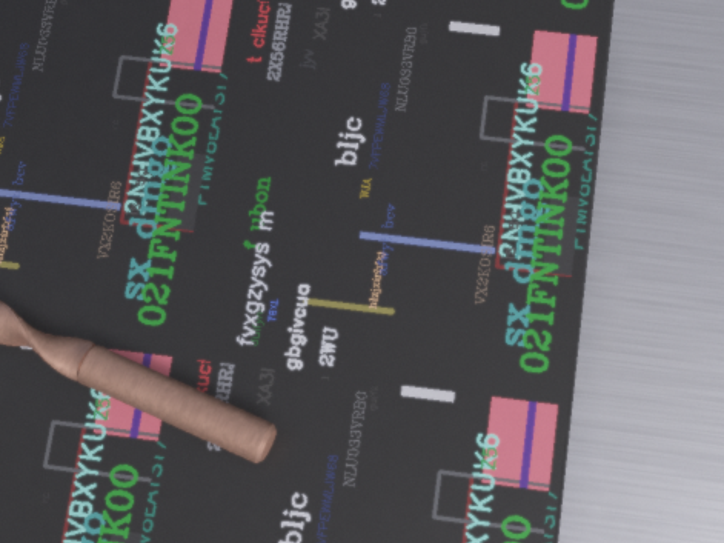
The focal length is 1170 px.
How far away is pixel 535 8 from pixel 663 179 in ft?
0.150

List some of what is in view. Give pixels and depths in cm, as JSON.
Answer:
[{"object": "box", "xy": [215, 242], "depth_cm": 22.7}]

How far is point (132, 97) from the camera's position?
235 millimetres

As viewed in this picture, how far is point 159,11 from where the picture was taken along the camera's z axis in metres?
0.238

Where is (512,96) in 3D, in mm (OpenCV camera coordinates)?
(30, -34, 229)

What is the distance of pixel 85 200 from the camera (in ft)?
0.759

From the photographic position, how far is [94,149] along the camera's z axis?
0.233 m

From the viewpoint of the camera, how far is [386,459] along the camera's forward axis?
21.6 cm

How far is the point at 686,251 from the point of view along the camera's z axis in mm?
241

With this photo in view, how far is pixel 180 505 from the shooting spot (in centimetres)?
21.7

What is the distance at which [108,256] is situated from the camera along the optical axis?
22.8cm

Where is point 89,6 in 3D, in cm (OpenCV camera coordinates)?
(-5.5, -5.3, 24.0)
